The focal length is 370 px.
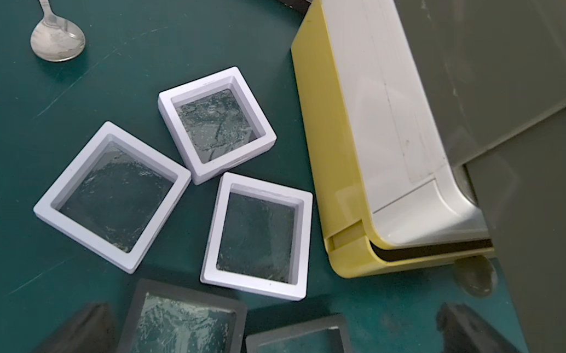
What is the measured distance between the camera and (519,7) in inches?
5.21

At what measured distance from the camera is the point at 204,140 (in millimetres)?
274

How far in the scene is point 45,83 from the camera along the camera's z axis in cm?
25.9

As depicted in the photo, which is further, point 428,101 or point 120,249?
point 120,249

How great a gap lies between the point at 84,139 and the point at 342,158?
0.599 feet

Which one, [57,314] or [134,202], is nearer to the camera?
[57,314]

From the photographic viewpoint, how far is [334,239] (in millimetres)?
280

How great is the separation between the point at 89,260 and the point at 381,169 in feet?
0.614

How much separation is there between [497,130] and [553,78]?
0.089 feet

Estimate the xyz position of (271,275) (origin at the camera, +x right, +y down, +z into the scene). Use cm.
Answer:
(-0.8, 6.1, 26.2)

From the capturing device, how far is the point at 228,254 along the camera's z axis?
256 mm

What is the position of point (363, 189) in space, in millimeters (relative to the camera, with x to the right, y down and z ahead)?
(51, 6, 238)

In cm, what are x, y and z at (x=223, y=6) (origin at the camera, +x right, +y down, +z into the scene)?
(-5.6, -15.2, 33.0)

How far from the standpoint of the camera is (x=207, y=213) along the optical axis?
269 mm

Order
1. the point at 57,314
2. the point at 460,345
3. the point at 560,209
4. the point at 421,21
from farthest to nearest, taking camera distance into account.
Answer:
the point at 57,314, the point at 421,21, the point at 560,209, the point at 460,345

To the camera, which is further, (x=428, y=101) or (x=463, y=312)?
(x=428, y=101)

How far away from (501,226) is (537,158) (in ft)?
0.099

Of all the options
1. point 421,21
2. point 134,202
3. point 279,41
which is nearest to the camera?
point 421,21

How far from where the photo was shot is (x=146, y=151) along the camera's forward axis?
25.4 cm

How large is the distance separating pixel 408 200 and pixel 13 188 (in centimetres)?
24.0

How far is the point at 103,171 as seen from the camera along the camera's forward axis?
25.3 centimetres

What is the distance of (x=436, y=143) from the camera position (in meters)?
0.178

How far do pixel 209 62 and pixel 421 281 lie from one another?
0.239m
